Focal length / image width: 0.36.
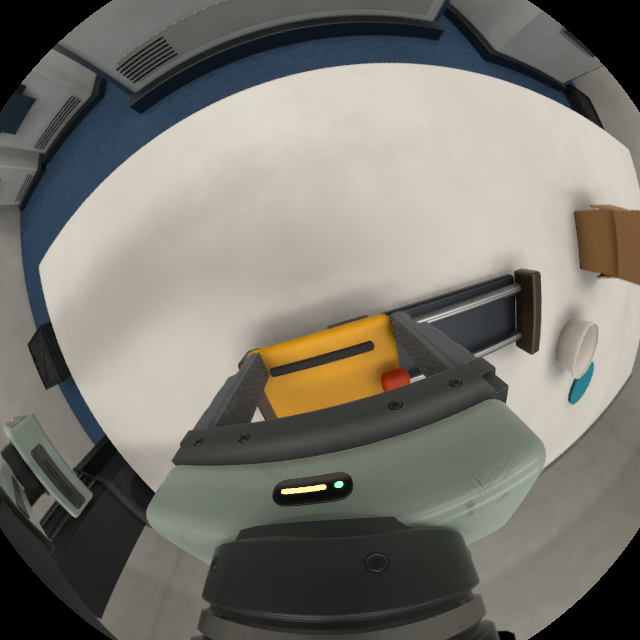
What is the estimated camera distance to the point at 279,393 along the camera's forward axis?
197 mm

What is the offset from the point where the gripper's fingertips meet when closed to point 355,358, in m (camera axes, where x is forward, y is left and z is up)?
(0.003, -0.023, -0.010)

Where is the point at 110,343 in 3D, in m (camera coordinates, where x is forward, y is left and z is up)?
(0.240, 0.311, -0.035)

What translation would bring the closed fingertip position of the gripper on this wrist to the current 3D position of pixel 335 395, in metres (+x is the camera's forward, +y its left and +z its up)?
(0.013, -0.008, -0.045)

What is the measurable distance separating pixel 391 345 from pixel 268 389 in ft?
0.374

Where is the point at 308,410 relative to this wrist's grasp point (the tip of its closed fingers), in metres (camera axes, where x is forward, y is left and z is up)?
(0.018, 0.017, -0.062)

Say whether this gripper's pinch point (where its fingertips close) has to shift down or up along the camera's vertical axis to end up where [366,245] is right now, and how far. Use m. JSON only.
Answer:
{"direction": "up", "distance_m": 0.093}

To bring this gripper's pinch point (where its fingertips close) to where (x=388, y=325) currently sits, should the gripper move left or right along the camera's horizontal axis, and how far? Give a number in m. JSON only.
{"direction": "right", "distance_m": 0.049}

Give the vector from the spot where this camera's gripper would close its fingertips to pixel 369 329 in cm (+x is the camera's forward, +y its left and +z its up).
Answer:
(-0.4, -3.3, 1.4)

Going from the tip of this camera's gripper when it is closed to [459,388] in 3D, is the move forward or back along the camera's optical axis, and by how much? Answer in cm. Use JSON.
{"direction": "back", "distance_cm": 12.6}

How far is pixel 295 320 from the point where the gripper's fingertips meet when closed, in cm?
5.8

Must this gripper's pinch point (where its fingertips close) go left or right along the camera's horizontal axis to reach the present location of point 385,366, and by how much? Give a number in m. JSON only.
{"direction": "right", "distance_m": 0.050}

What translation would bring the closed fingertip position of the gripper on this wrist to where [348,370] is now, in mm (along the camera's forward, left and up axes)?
(6, -18, -21)

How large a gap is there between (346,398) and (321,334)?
6.4cm

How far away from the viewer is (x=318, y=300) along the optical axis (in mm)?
223

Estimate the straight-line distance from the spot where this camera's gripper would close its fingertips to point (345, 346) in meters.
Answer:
0.015

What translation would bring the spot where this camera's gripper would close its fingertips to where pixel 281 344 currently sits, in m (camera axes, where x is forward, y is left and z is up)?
(0.007, 0.038, 0.001)

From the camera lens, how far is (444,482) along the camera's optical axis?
0.033 metres

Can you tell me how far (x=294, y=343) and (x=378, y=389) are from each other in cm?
8.5

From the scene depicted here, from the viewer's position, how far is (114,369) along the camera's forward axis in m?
0.252
